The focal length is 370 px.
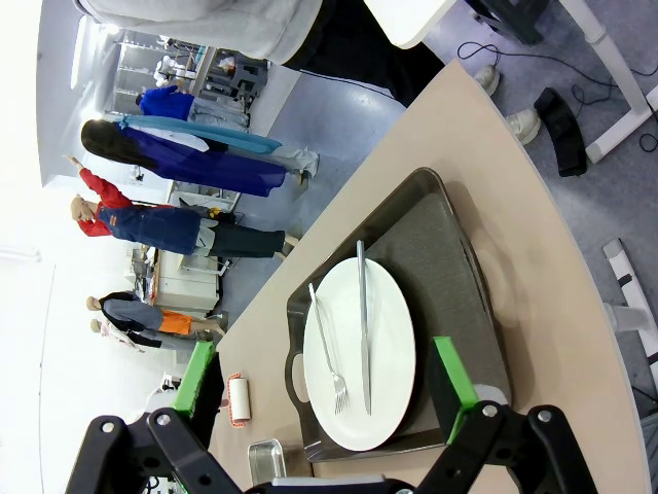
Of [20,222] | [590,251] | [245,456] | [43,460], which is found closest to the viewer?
[245,456]

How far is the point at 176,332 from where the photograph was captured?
409.6 centimetres

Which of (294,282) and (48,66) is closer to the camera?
(294,282)

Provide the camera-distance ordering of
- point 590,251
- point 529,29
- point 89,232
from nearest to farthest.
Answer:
1. point 590,251
2. point 529,29
3. point 89,232

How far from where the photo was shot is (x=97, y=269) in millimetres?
4659

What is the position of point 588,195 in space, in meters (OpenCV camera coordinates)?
(0.837, -0.190, 0.986)

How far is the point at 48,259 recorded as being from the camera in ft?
13.95

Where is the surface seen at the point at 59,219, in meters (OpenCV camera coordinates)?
(-3.886, -0.487, 4.307)

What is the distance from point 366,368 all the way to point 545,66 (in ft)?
4.37

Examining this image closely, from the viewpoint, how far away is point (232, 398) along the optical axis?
0.86 m

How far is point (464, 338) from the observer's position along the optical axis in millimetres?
347

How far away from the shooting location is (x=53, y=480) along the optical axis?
9.356 ft

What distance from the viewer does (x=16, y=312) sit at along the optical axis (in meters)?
3.62

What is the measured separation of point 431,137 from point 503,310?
0.761 ft

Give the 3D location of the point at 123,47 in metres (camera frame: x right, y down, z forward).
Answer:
(-2.427, -2.421, 3.411)

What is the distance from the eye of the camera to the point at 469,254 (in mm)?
344

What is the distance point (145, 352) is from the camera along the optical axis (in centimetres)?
443.9

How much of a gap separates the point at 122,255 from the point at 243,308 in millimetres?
2645

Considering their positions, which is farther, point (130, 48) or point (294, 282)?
point (130, 48)

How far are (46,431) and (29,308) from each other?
166.8 cm

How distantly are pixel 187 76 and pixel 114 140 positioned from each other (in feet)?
7.38

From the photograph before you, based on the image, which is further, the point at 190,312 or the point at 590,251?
the point at 190,312

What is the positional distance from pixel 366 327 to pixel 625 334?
0.90m
